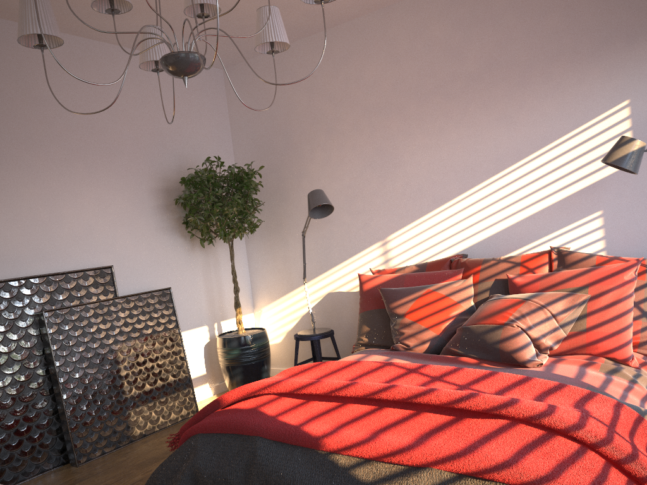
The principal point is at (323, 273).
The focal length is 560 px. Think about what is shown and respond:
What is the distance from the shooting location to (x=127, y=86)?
436 centimetres

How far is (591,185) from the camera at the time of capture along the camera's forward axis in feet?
11.6

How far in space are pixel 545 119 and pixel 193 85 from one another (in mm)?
2953

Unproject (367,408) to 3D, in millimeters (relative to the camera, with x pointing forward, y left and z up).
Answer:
(2326, -183, -562)

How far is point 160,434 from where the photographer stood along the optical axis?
158 inches

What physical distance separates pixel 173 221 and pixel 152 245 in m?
0.30

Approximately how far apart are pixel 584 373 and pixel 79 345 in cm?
305

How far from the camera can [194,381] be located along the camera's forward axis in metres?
4.73

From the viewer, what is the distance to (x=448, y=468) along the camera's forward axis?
1.87 m

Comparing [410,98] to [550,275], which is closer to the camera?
[550,275]

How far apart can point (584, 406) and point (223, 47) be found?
3.91m

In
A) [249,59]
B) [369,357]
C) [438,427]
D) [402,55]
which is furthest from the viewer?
[249,59]

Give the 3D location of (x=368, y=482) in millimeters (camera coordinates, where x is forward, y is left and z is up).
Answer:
(2005, -162, -749)

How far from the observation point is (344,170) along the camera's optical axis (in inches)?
180

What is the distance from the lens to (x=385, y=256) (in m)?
4.45

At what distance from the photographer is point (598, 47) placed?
3.41 metres

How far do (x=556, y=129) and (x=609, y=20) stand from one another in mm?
678

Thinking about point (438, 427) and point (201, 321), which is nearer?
point (438, 427)

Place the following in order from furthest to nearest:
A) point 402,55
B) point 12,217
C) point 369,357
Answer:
1. point 402,55
2. point 12,217
3. point 369,357

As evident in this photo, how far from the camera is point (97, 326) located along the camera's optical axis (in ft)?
12.6

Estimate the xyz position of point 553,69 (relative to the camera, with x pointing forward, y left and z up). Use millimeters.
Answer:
(3569, -1469, 1303)

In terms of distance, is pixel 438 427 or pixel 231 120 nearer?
pixel 438 427

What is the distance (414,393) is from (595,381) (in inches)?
36.9
